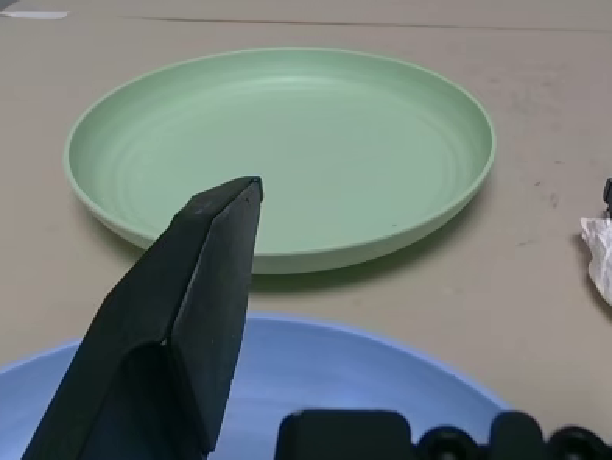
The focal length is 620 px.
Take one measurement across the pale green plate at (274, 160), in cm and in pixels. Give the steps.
Real size ≈ 18.3 cm
Opposite edges: (66, 160), (491, 160)
Size in pixels = 491 - 66 = 425 px
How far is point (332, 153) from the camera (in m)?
0.306
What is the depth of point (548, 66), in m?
0.441
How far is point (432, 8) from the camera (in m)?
0.558
